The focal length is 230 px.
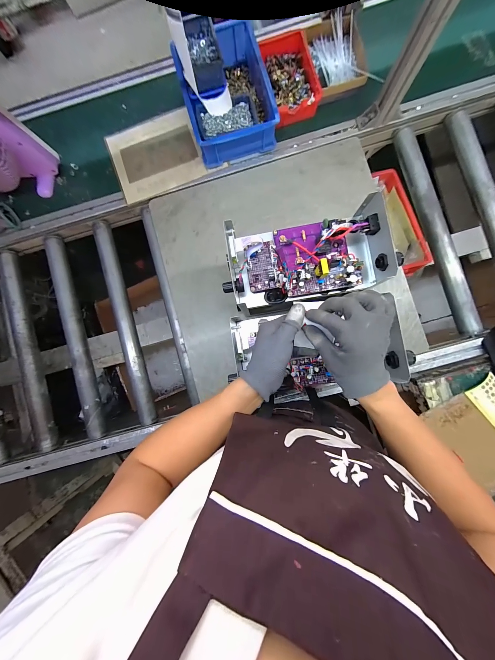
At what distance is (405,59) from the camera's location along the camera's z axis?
1.593 feet

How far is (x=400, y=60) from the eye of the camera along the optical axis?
48.9cm

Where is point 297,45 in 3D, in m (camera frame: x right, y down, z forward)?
(0.132, -0.752, 0.618)

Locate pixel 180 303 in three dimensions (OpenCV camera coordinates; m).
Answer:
(-0.179, -0.070, 0.631)

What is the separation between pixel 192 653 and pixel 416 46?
87.9 cm

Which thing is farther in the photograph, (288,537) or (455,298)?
(455,298)

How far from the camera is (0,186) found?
24.27 inches

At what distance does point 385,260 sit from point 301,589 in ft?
1.428

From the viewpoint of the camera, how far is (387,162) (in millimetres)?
1063

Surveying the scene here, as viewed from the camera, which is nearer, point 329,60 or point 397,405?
point 397,405

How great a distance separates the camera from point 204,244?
636mm

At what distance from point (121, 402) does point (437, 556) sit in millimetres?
1044

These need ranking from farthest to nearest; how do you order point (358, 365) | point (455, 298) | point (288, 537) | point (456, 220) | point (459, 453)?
point (456, 220) > point (455, 298) > point (459, 453) > point (358, 365) > point (288, 537)

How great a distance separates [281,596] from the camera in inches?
5.25

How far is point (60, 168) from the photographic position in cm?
65.9

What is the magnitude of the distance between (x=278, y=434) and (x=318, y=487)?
2.75 inches

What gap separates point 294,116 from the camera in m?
0.618

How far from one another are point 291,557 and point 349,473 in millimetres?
85

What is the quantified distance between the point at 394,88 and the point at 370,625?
33.94 inches

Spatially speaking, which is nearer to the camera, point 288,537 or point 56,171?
point 288,537

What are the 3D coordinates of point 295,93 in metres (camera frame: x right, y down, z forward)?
(0.126, -0.620, 0.614)

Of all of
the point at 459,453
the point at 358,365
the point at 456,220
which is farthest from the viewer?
the point at 456,220

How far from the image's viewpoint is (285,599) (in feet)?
0.433
